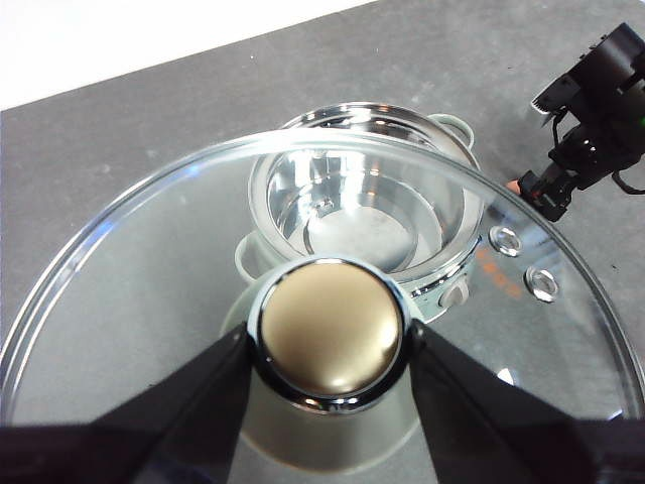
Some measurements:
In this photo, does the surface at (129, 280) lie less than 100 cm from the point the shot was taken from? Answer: Yes.
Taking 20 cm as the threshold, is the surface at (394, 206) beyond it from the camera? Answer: Yes.
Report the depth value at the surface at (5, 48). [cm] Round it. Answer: Around 64 cm.
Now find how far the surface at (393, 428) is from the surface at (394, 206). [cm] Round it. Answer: Around 34 cm.
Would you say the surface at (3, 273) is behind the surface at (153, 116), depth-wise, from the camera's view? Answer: No.
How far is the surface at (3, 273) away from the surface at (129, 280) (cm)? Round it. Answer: Around 16 cm.
